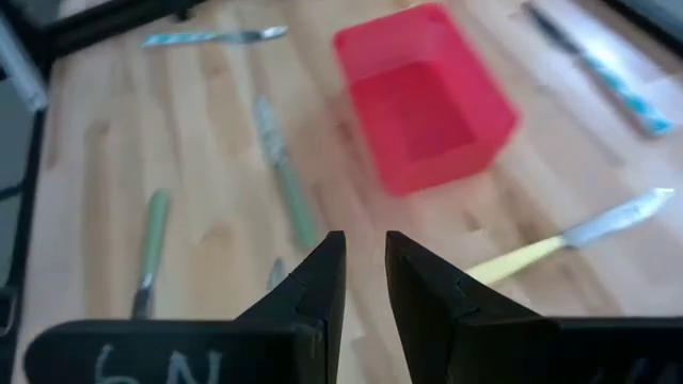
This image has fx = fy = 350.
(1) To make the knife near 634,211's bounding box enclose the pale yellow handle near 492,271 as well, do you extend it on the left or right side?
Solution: Left
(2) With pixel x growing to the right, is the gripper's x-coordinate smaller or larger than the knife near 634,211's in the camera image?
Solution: Smaller
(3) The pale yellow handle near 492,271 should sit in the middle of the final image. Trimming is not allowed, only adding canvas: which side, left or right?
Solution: Right
